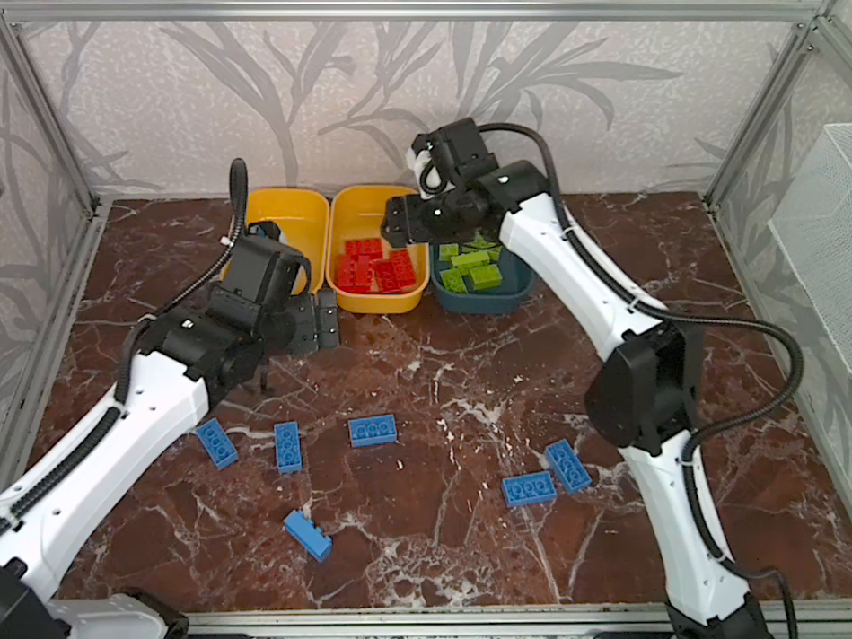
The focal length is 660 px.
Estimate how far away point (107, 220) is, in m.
1.208
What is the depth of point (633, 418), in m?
0.601
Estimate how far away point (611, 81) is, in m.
1.093
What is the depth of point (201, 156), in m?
1.203
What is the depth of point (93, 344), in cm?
103.6
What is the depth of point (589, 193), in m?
1.250
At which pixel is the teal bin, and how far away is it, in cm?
(500, 301), 107.7 cm
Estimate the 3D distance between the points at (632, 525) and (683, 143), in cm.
68.3
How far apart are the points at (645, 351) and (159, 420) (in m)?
0.411
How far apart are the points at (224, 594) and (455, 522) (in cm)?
30.0
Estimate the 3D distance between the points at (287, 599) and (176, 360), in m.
0.431
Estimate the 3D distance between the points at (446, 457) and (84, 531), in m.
0.555
